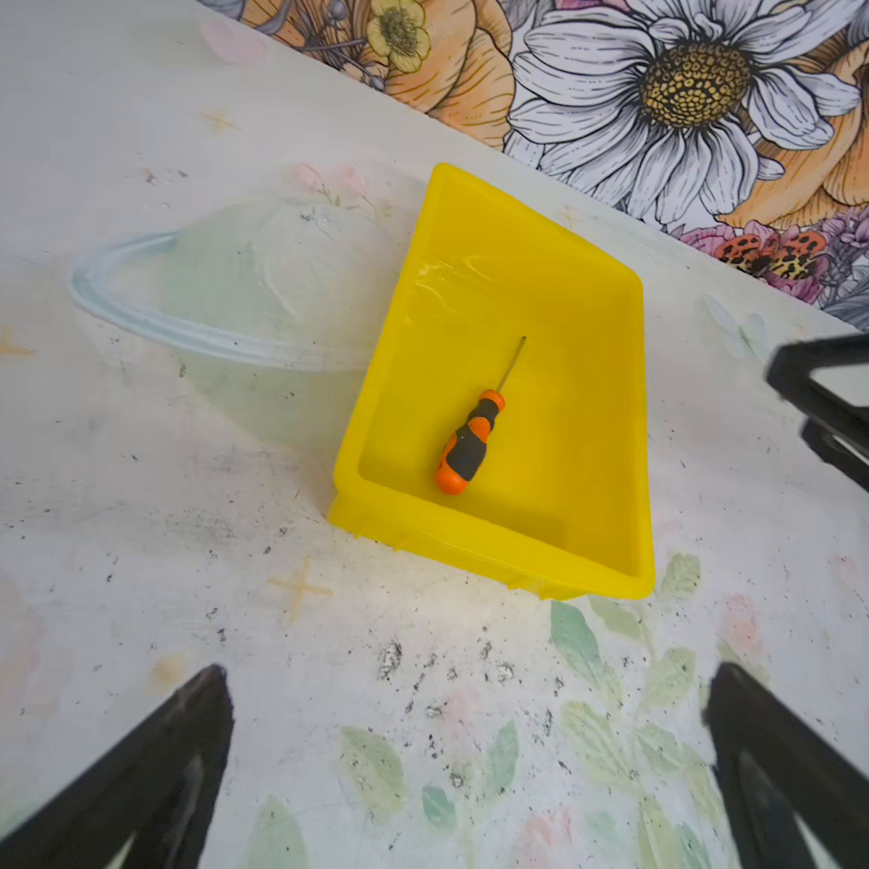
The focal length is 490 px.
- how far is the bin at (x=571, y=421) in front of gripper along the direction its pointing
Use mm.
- Approximately 283 mm.
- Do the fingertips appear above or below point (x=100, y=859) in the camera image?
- Above.
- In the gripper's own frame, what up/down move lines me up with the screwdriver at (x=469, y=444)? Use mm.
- 64 mm down.
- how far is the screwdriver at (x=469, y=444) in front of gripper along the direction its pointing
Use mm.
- Approximately 210 mm.
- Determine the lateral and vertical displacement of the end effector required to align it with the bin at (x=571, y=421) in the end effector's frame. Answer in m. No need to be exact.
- 0.08 m to the right / 0.09 m down.
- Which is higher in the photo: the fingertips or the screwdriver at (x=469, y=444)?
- The screwdriver at (x=469, y=444).
